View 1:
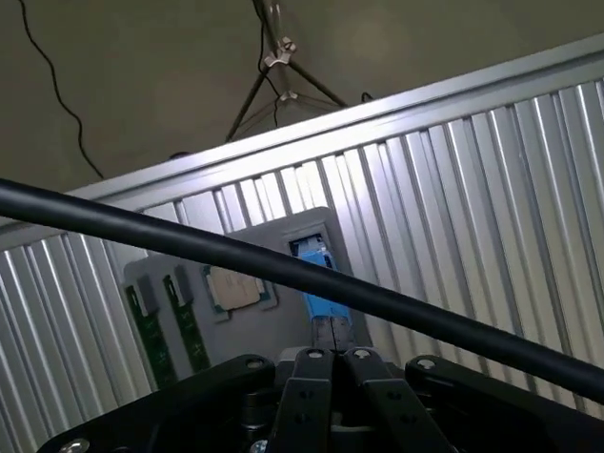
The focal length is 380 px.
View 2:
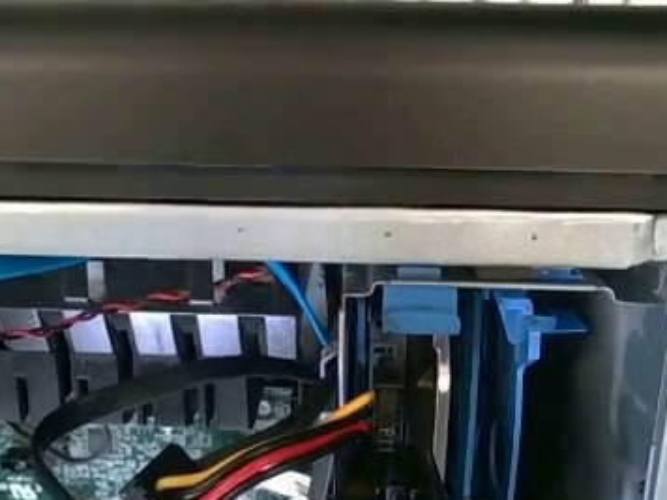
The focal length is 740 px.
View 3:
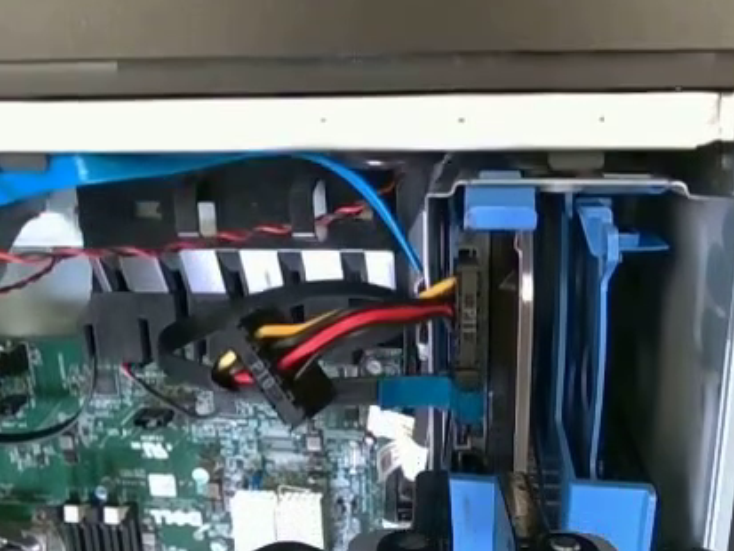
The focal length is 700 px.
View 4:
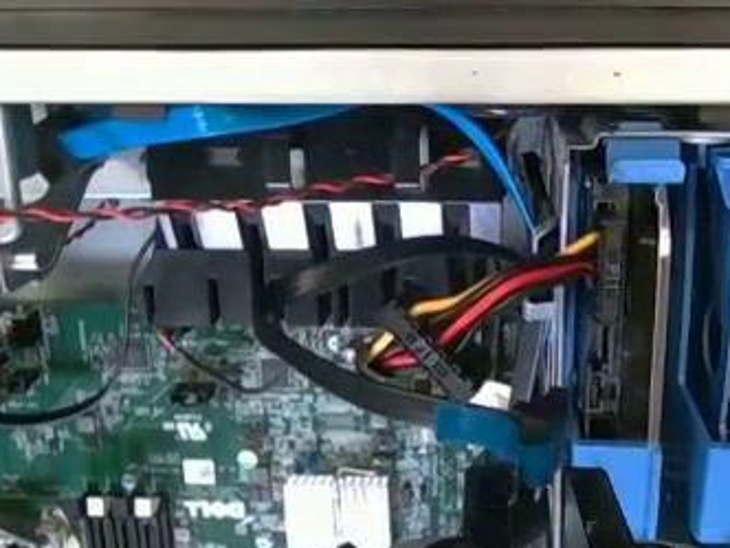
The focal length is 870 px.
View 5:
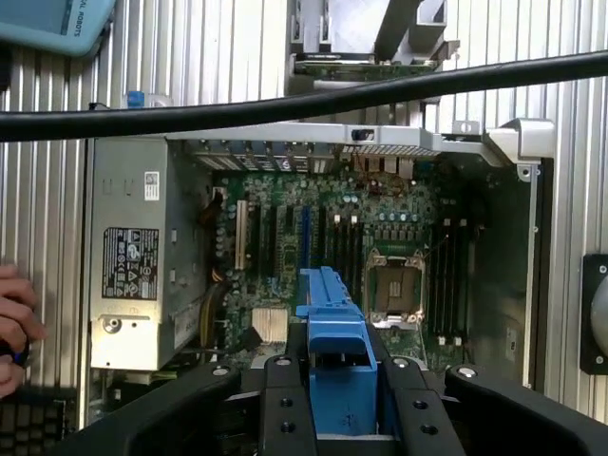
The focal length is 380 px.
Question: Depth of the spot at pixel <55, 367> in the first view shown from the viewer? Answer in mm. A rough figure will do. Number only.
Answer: 374

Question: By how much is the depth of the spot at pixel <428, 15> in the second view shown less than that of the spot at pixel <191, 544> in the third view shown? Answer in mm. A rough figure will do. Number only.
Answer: 223

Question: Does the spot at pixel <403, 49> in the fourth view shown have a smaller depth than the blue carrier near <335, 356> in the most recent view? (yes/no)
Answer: no

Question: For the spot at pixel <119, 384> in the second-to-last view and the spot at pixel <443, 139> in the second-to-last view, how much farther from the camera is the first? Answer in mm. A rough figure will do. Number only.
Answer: 140

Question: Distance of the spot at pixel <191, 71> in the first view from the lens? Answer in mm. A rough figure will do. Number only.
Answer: 1175

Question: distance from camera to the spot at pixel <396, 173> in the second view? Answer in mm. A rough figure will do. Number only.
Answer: 139

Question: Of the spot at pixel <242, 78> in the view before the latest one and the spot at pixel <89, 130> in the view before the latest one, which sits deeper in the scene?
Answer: spot at pixel <89, 130> in the view before the latest one

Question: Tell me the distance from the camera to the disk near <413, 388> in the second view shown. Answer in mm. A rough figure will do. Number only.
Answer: 171

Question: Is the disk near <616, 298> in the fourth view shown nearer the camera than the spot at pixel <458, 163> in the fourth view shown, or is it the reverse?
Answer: disk near <616, 298> in the fourth view shown

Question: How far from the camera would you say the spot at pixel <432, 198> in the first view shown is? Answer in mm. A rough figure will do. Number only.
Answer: 349

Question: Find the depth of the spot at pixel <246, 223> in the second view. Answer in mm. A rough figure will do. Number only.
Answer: 143

